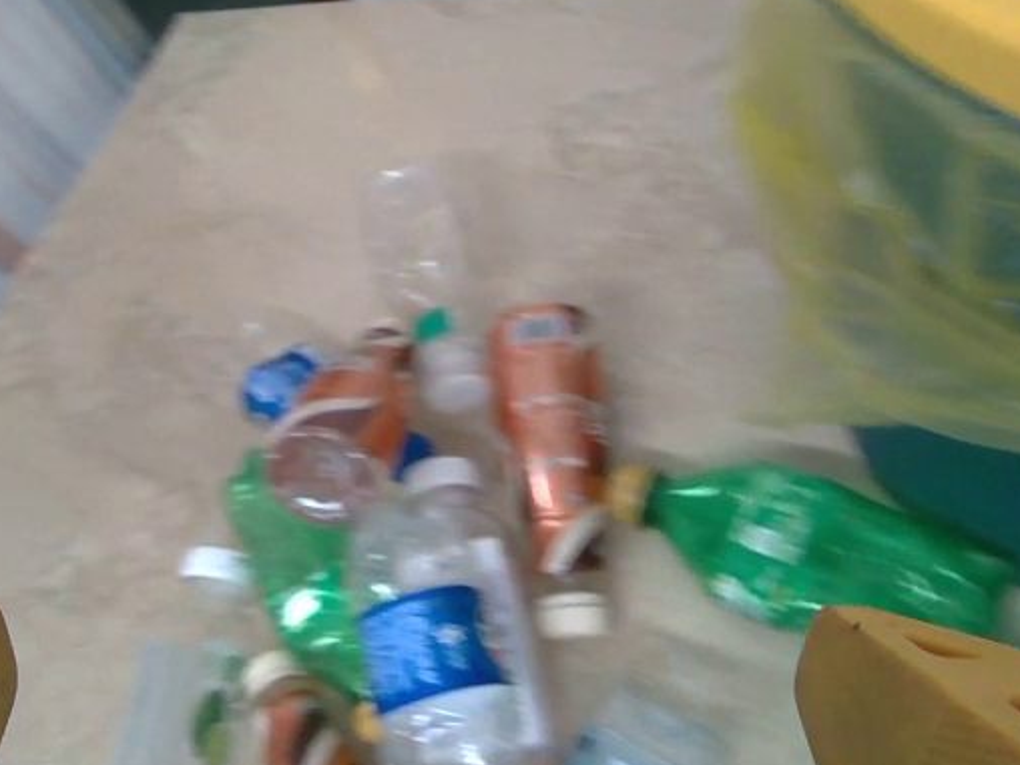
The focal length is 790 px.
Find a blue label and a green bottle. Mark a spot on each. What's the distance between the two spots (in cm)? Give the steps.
Blue label: pixel (424, 637), depth ≈ 31.3 cm
Green bottle: pixel (780, 543), depth ≈ 33.6 cm
Gap across the image ≈ 15.6 cm
Depth gap = 33.6 - 31.3 = 2.3 cm
Distance = sqrt(gap across the image^2 + depth gap^2) = sqrt(15.6^2 + 2.3^2) = 15.8 cm
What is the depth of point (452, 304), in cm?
46.4
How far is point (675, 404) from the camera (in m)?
0.42
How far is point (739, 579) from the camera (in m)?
0.34
